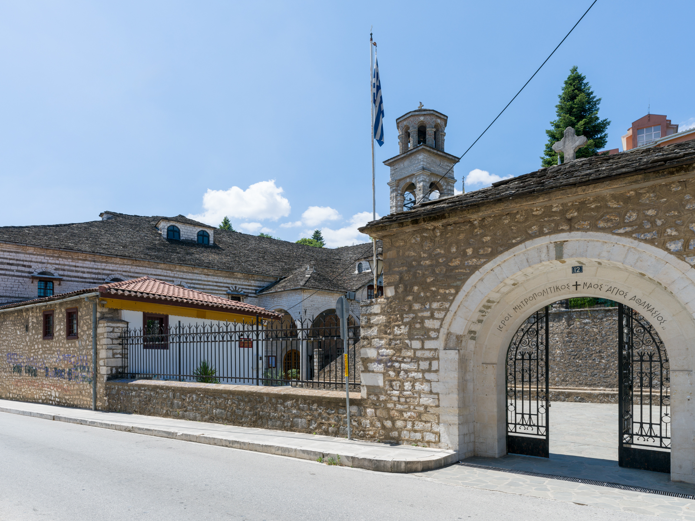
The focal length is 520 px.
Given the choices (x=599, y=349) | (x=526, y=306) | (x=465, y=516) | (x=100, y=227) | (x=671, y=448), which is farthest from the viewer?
(x=100, y=227)

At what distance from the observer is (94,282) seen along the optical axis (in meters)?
25.1

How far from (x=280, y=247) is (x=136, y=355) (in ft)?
67.7

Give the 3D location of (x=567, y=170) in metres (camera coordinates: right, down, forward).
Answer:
(3.02, -1.23, 7.28)

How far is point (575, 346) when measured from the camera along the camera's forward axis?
21.2 m

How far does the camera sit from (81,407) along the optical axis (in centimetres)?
1505

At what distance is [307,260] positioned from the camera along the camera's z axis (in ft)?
111

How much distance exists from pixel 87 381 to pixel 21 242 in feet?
39.1

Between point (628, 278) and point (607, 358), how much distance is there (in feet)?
49.0

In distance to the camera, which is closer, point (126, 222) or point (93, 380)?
point (93, 380)

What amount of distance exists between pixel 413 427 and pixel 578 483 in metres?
2.44

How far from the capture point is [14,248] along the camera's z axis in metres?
23.1

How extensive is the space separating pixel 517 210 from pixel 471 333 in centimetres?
203

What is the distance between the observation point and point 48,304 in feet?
54.3

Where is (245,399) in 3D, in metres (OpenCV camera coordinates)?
(-2.11, 2.86, 10.61)

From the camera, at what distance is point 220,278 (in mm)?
28967

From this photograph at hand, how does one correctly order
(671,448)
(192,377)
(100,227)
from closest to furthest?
(671,448)
(192,377)
(100,227)

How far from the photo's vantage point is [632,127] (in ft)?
115

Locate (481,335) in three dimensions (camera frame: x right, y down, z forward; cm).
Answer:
(211, 120, 830)

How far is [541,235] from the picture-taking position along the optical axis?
717 cm

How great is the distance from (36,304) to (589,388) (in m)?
20.2

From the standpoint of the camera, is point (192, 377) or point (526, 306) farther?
point (192, 377)

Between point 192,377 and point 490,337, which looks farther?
point 192,377
